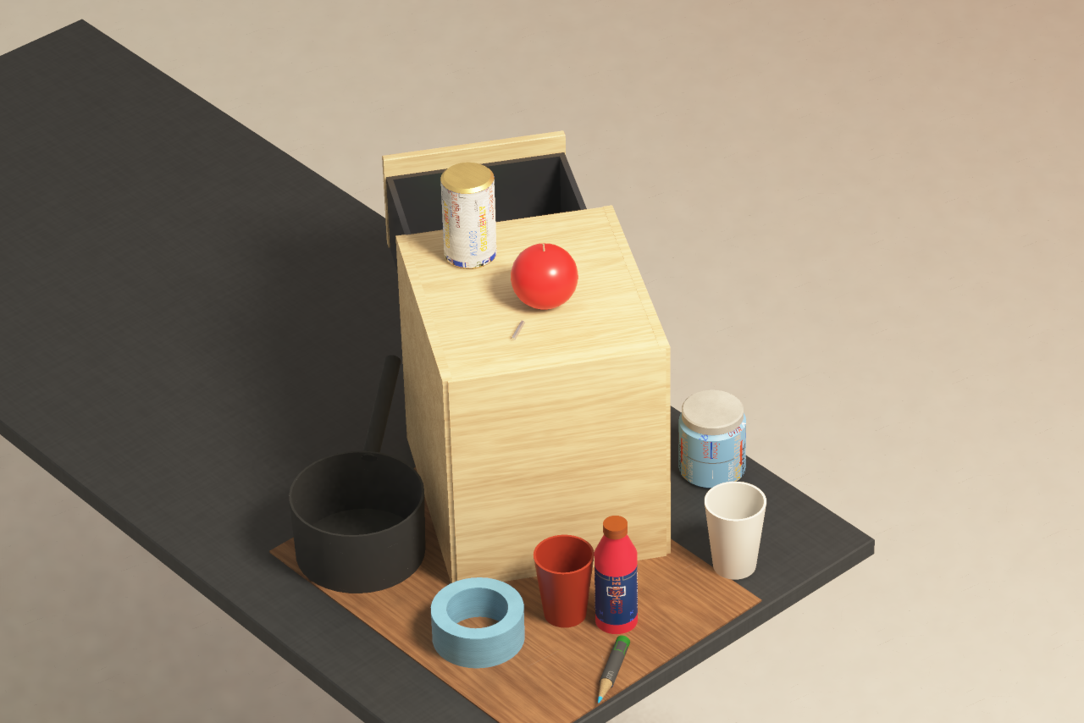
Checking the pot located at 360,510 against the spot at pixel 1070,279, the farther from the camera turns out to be the spot at pixel 1070,279.
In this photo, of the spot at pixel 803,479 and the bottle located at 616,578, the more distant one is the spot at pixel 803,479.
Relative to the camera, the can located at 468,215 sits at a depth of 4.55 metres.
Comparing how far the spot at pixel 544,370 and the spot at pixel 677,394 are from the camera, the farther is the spot at pixel 677,394.
